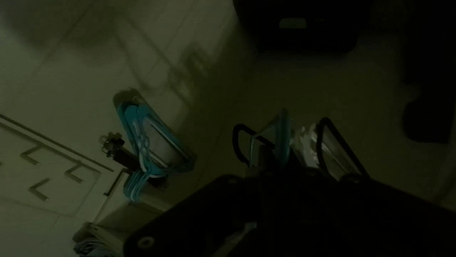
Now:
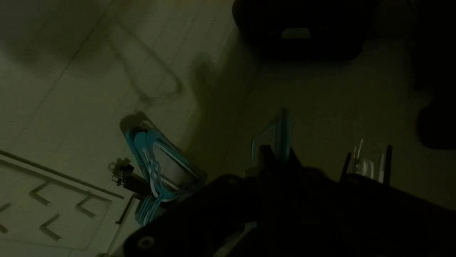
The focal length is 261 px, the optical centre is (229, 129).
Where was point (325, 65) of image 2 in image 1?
[321, 57]
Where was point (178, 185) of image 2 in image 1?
[167, 162]
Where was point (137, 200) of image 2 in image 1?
[126, 174]
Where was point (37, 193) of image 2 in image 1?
[29, 156]
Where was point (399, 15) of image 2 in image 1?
[394, 10]
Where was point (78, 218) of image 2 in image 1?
[68, 184]
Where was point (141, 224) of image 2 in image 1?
[128, 197]
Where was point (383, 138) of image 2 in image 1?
[370, 130]
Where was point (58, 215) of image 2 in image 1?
[48, 179]
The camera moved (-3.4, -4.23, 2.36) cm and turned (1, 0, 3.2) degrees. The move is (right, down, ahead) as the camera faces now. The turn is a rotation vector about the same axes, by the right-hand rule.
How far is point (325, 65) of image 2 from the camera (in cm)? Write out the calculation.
In image 1: (321, 57)
Lens distortion: small
Corrected for the turn = (321, 57) rotated by (-1, 0, -3.2) degrees = (317, 57)
Parallax in x = 317 - 325 = -8 px, too small to triangulate
Depth by eye: about 118.3 cm
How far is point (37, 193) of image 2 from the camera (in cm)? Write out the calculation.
In image 1: (29, 156)
Lens distortion: small
Corrected for the turn = (29, 156) rotated by (-1, 0, -3.2) degrees = (30, 172)
Parallax in y = 172 - 193 = -21 px
Pixels from centre = 172 - 129 = 43 px
Depth = (focal length * move down - pixels from centre * move ahead) / parallax = (261 * (-4.23) - 43 * 2.36) / (-21) = (-1104.03 - 101.48) / (-21) = -1205.51 / (-21) = 57.4 cm
